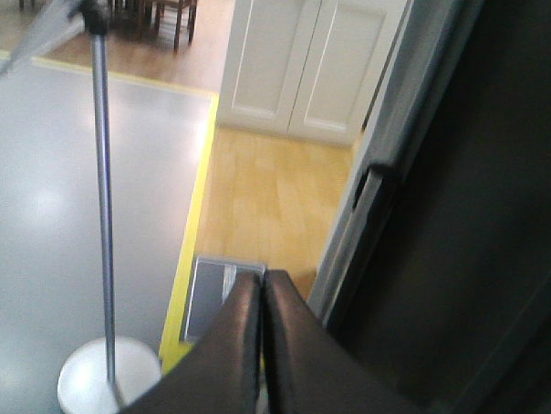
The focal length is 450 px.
### So how far away from us is the spot at (476, 204) in this picture?
81 centimetres

### How far does the spot at (289, 111) lie from the point of view of this shot?
292 centimetres

### For this image, is the spot at (317, 8) less than 100 centimetres away from the camera? Return a boolean.
false

### what is distance of the spot at (279, 4) to the camera
259 centimetres

### how far away is the spot at (41, 195) from the camera in this shot
194 centimetres

